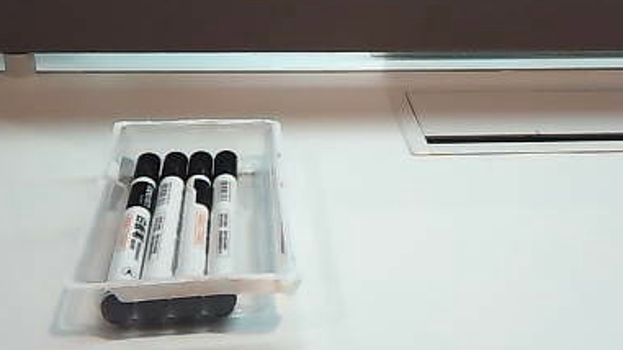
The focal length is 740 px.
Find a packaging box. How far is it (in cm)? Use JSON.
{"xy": [272, 203], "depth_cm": 42.0}
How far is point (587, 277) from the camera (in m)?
0.394
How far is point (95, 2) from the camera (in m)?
0.583
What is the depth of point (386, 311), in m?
0.365
